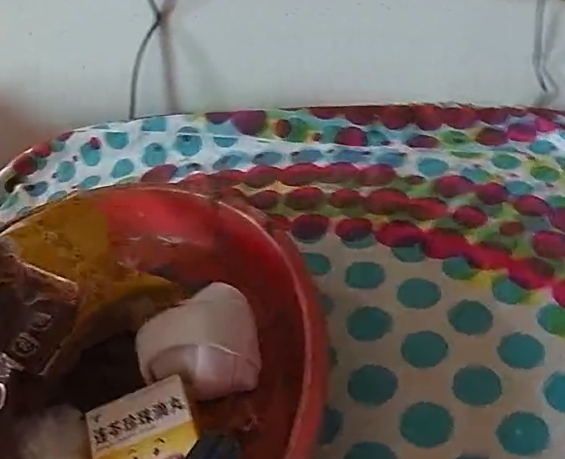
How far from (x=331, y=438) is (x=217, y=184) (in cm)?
24.3

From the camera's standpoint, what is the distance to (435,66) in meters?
0.460

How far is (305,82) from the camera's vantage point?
493 mm

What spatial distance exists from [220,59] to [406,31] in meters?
0.180

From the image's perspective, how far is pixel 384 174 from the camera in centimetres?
39.0

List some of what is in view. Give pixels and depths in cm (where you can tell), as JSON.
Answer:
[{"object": "red bowl", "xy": [305, 352]}, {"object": "yellow box", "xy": [138, 445], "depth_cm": 19.8}]

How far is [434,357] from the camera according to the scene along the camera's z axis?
246mm

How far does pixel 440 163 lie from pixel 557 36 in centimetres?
19.0

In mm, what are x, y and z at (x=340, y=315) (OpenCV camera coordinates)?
(32, 48, 280)

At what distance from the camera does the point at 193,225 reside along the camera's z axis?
34.5 cm

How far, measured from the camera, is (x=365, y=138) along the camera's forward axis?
437mm

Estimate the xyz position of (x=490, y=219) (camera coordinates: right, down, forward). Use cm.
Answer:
(14.0, -0.8, 32.8)

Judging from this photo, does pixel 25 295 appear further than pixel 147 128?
No

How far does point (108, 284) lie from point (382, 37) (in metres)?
0.334

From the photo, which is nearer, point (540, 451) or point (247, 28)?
point (540, 451)

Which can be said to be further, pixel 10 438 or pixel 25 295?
pixel 25 295

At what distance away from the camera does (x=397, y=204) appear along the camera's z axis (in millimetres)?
355

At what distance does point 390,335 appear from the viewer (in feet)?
0.863
